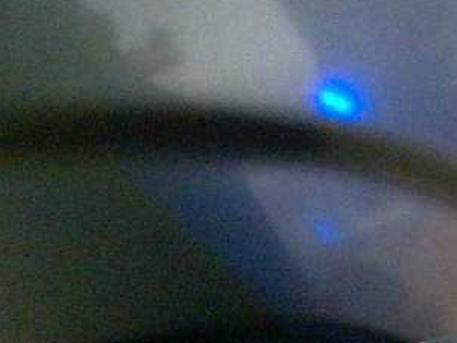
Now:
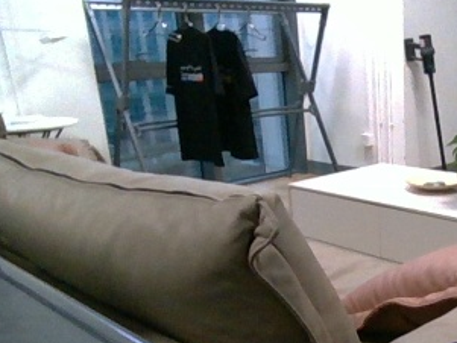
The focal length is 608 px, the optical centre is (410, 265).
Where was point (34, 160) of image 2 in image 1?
out of view
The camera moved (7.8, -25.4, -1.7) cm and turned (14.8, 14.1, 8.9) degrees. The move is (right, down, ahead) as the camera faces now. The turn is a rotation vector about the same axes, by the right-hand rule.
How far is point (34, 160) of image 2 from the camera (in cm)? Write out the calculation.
Match in image 1: out of view, so can't triangulate
Depth by eye ≈ 96.7 cm
